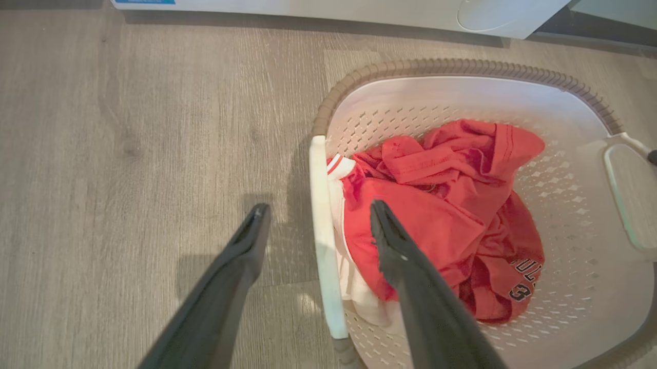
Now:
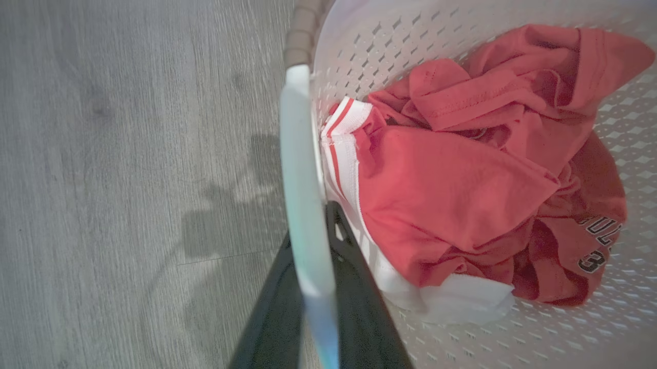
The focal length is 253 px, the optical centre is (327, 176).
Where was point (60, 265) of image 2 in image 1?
[65, 290]
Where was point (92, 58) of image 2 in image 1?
[131, 107]
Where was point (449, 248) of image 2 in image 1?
hidden
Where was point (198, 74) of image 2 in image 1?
[221, 126]
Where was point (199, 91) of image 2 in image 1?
[220, 141]
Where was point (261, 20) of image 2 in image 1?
[277, 89]
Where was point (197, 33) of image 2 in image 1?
[224, 94]
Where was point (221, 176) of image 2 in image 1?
[231, 214]
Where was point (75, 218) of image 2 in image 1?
[89, 245]
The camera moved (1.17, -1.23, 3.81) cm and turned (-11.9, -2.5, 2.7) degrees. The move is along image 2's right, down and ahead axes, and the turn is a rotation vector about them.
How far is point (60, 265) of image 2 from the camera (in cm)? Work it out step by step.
Match in image 1: (65, 290)
Lens distortion: too large to triangulate
Depth ≈ 23.0 cm
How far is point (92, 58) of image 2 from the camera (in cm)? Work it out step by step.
Match in image 1: (131, 107)
Lens distortion: too large to triangulate
Depth ≈ 24.3 cm
